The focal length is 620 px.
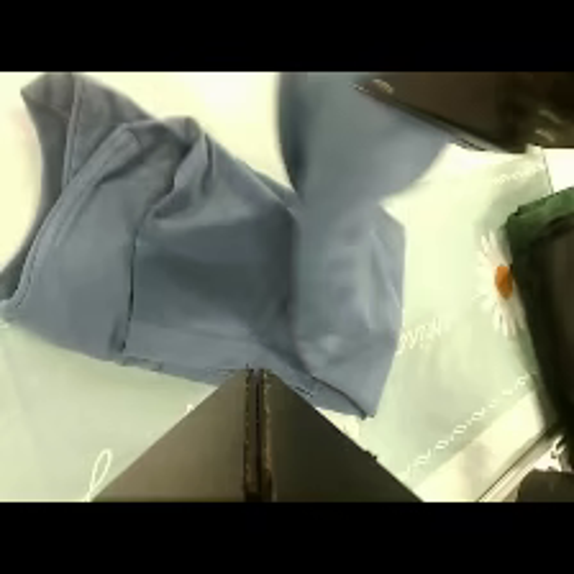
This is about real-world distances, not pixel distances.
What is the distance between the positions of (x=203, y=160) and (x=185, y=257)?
0.070m

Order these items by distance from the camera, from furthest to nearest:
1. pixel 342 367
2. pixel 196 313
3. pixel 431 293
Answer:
pixel 431 293 → pixel 342 367 → pixel 196 313

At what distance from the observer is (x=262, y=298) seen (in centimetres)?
44.8

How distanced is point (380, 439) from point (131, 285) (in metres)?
0.251

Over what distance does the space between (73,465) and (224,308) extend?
5.65 inches

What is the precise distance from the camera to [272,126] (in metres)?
0.478

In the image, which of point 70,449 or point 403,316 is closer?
point 70,449

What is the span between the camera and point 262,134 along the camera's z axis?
0.470 metres

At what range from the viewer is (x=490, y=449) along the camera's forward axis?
0.614m

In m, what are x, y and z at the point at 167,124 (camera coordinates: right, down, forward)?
(-0.067, -0.117, 0.416)

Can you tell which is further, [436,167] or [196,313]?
[436,167]

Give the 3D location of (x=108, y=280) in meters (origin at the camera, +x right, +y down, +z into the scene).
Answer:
(-0.096, -0.010, 0.374)

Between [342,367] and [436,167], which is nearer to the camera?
[342,367]

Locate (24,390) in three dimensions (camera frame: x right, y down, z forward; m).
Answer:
(-0.132, 0.051, 0.333)

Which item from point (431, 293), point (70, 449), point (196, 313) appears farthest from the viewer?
point (431, 293)

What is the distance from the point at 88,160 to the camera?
375 mm

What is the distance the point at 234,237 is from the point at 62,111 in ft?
0.453

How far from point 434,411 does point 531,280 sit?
245mm

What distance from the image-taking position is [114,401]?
0.366 meters

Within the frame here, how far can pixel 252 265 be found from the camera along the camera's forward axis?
0.444 m

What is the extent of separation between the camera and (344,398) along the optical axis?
48.9 cm

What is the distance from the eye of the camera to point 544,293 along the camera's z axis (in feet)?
2.305

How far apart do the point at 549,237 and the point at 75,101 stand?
55.1 centimetres
